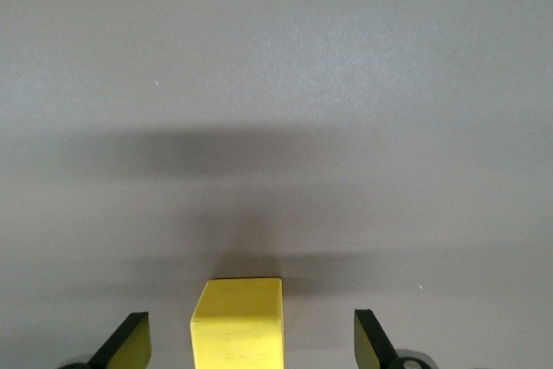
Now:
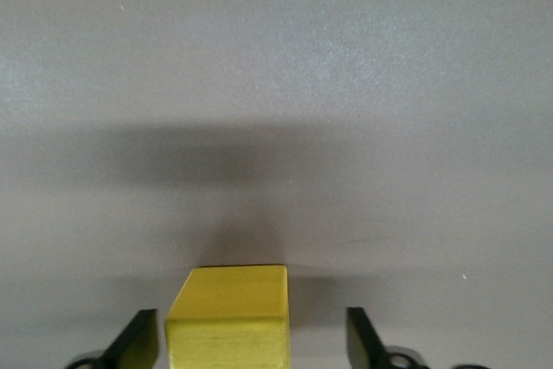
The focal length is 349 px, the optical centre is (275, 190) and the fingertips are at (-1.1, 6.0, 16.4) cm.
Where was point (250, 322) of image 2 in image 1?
[254, 321]
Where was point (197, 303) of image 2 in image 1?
[214, 307]
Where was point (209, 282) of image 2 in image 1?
[223, 290]
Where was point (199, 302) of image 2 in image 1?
[215, 306]
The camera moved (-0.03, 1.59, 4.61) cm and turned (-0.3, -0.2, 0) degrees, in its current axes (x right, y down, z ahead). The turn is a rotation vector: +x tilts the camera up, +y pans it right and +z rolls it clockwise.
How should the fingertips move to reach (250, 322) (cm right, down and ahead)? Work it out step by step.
Match in image 1: (254, 321)
Lens distortion: small
With the camera's turn undone = (254, 321) rotated by (0.3, 0.2, 0) degrees = (255, 319)
Parallax in x = 255 - 250 = 5 px, too small to triangulate
Depth ≈ 13.5 cm
Right of the camera = (x - centre x) × depth / focal length = (250 - 275) × 13.5 / 349 = -1.0 cm
Down from the camera = (y - centre y) × depth / focal length = (322 - 190) × 13.5 / 349 = 5.1 cm
From the fingertips = (right, down, depth) - fingertips = (-1.0, 5.1, 13.5) - (-1.1, 6.0, 16.4) = (0.1, -0.9, -2.9) cm
Is that point where the fingertips would close? maybe
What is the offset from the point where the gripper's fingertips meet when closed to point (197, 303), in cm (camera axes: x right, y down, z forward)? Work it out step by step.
Match in image 1: (214, 307)
Lens distortion: small
With the camera's turn undone = (214, 307) rotated by (0.3, 0.2, 0) degrees = (215, 305)
Parallax in x = 215 - 197 = 18 px
Pixels from centre = 215 - 275 = -60 px
Depth = (focal length × move right - pixels from centre × move ahead) / parallax = (349 × (-0.03) - (-60) × 4.61) / 18 = (-10.47 - (-276.6)) / 18 = 266.13 / 18 = 14.8 cm
Right of the camera = (x - centre x) × depth / focal length = (197 - 275) × 14.8 / 349 = -3.3 cm
Down from the camera = (y - centre y) × depth / focal length = (303 - 190) × 14.8 / 349 = 4.8 cm
From the fingertips = (right, down, depth) - fingertips = (-3.3, 4.8, 14.8) - (-1.1, 6.0, 16.4) = (-2.2, -1.2, -1.6) cm
Is that point where the fingertips would close? maybe
